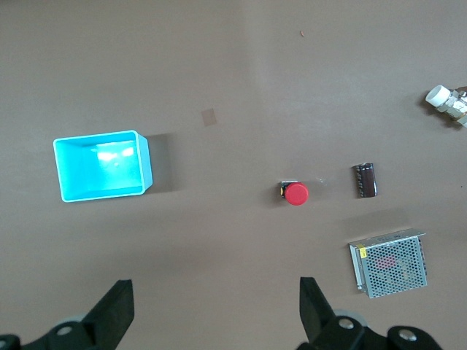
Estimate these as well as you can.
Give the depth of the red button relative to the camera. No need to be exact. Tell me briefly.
47 cm, roughly.

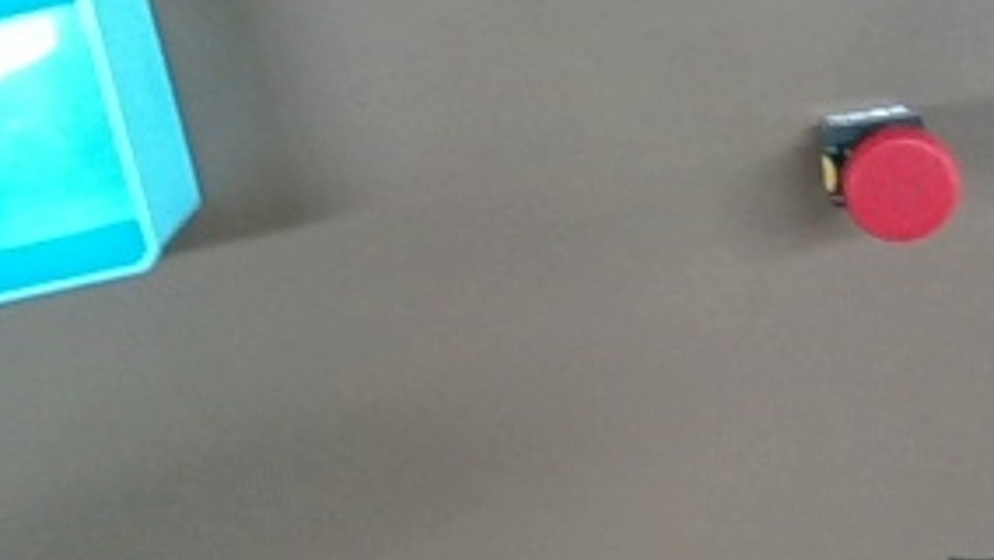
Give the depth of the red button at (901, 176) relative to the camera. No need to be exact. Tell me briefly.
45 cm, roughly.

